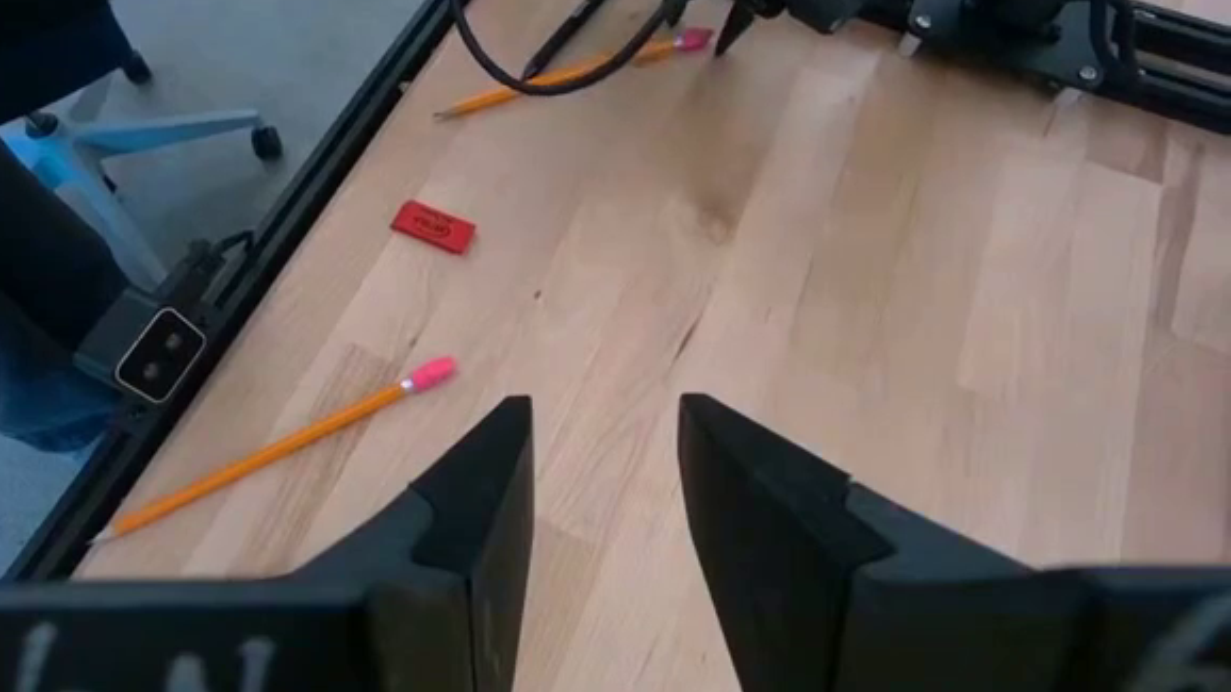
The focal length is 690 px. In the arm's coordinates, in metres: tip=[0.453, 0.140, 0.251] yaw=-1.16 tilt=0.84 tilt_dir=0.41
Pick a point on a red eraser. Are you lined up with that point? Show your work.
Red eraser: at (437, 228)
Spot straight below the gripper: (571, 592)
Offset right in the image ≈ -0.078 m
Offset up in the image ≈ 0.203 m
Image right, in the arm's axes = (cos(yaw), sin(yaw)) = (cos(-1.16), sin(-1.16)) = (0.399, -0.917)
Image up, in the arm's axes = (-sin(yaw), cos(yaw)) = (0.917, 0.399)
Move = offset right × image right + offset up × image up = -0.078 × (0.399, -0.917) + 0.203 × (0.917, 0.399) = (0.155, 0.153) m
New position = tip + move = (0.453, 0.140) + (0.155, 0.153) = (0.608, 0.293) m
Distance to move = √(0.155² + 0.153²) = 0.218 m
Lined up (within 0.02 m)? 0.218 ≥ 0.02, so no
